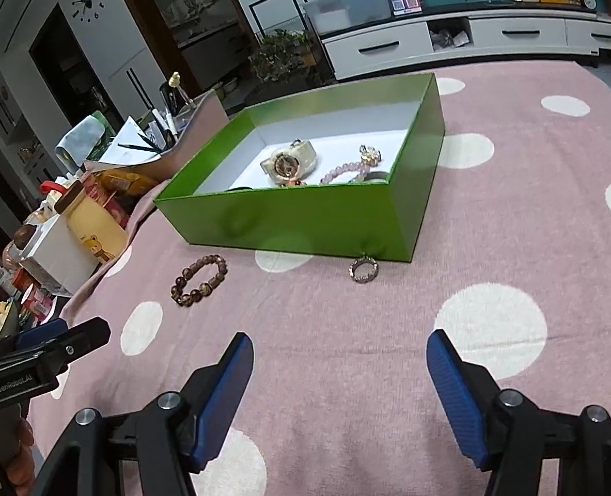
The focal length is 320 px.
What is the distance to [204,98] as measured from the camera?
54.2 cm

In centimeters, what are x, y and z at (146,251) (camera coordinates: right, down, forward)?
(-22.9, 0.4, 41.8)

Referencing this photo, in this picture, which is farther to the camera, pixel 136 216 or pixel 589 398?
pixel 136 216

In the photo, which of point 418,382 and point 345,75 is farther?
point 345,75

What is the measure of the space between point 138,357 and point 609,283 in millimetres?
405

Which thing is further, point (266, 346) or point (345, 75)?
point (345, 75)

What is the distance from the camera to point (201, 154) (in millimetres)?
380

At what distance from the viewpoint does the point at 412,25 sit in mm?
1332

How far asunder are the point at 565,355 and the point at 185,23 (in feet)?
14.596

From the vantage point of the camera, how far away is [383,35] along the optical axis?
1429 mm

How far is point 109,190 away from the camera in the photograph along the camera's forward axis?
510mm

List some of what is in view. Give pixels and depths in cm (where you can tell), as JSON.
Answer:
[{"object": "small sparkly ring", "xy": [363, 269]}, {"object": "cream watch", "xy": [290, 161], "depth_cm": 35.1}, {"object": "green box", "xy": [295, 219], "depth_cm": 24.2}, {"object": "brown wooden bead bracelet", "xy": [198, 280]}, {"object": "TV cabinet", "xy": [475, 36], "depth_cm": 126.0}, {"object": "pink bead bracelet", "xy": [344, 174]}]

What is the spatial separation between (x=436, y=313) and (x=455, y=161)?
0.171m

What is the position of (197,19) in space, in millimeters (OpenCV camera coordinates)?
(-1510, -2949, 3187)

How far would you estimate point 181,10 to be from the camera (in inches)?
120.04

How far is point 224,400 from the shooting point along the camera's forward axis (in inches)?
3.37

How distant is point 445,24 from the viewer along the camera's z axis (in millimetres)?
1343

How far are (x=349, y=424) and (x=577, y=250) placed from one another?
0.643 ft
